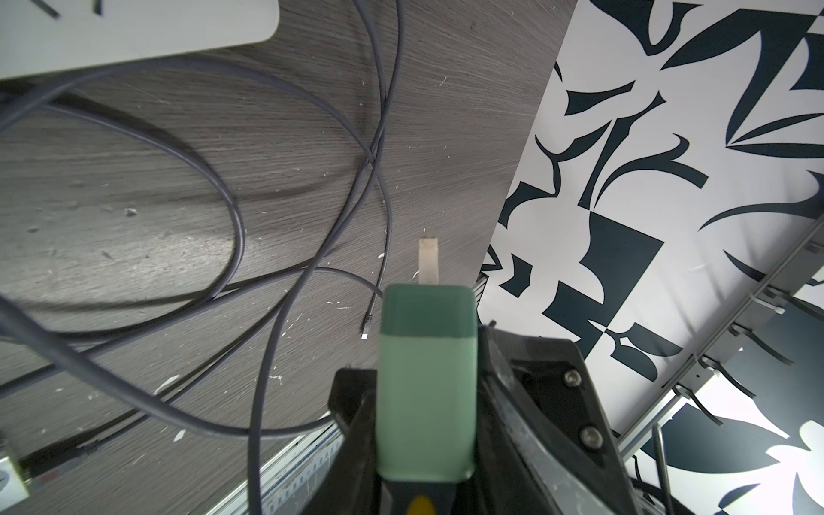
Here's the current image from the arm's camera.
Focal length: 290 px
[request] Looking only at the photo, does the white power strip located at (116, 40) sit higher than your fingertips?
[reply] Yes
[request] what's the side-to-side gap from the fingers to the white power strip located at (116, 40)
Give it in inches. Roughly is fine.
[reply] 4 inches to the left
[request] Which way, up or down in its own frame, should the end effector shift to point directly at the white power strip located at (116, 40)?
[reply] Up
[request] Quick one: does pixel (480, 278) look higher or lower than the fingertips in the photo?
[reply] Higher
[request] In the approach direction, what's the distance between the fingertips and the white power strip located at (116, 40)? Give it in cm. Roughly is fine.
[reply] About 6 centimeters
